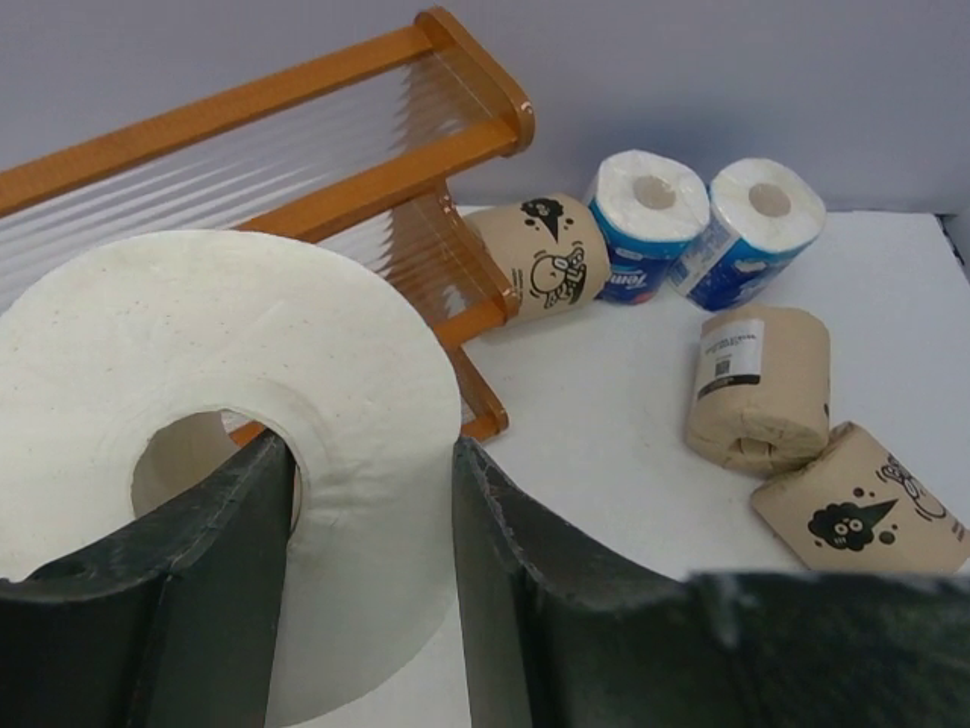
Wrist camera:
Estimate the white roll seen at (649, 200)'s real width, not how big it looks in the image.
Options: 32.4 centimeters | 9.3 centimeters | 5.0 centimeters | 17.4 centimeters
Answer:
9.3 centimeters
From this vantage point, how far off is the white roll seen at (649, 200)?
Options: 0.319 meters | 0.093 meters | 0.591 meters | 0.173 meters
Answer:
0.591 meters
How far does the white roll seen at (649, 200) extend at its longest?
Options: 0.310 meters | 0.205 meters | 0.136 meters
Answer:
0.136 meters
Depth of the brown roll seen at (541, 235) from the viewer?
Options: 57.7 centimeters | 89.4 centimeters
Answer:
57.7 centimeters
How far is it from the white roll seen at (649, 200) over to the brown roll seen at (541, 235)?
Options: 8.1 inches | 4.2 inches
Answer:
4.2 inches
